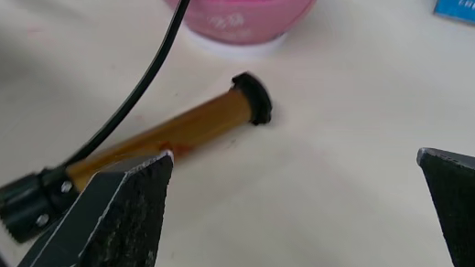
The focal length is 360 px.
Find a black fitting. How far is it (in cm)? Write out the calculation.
Pixel: (246, 83)
Edge pixels: (242, 73), (266, 122)
Size in the image = √((266 - 242)² + (122 - 73)²) = 55 px
Actual size ≈ 4.3 cm
Distance = focal length · actual size / size in the image = 360 · 4.3 / 55 = 28.1 cm
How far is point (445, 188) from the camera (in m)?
0.088
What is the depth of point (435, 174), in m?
0.093
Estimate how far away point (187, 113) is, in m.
0.262
